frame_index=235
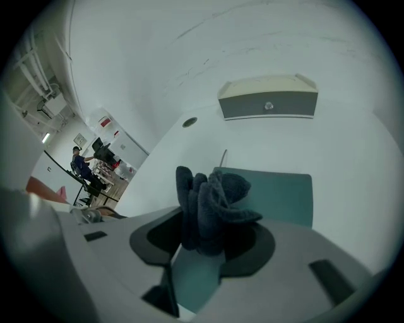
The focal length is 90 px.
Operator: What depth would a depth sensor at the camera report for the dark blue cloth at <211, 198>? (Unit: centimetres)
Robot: 8.4 cm.
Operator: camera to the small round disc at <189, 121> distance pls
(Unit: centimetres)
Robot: 36.0 cm.
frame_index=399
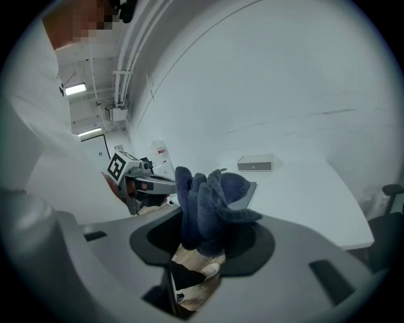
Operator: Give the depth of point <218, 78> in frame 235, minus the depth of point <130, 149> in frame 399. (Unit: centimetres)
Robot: -359.8 cm.
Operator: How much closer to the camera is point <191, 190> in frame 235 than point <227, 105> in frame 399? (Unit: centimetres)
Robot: 57.9 cm.
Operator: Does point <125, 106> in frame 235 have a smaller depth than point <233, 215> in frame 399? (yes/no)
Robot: No.
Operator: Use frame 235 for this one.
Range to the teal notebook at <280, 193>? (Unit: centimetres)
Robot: 9.2 cm.
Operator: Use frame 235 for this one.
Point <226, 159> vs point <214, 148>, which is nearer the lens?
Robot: Point <226, 159>.
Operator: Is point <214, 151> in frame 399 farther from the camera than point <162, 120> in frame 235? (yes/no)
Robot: Yes.
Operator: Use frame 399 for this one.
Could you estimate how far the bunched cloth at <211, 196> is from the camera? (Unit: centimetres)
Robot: 8.7 cm.
